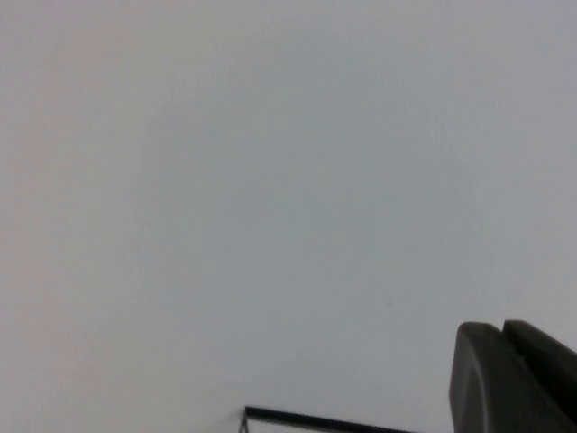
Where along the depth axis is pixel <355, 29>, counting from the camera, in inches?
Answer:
Looks like 16.2 in.
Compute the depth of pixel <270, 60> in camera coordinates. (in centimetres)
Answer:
Somewhere near 41.4 cm.
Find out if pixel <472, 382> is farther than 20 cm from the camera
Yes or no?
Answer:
no
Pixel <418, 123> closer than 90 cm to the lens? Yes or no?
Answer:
yes
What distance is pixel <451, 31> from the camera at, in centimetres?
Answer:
41.3 cm, roughly.
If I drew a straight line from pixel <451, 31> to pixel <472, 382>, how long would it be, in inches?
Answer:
Looks like 14.6 in.
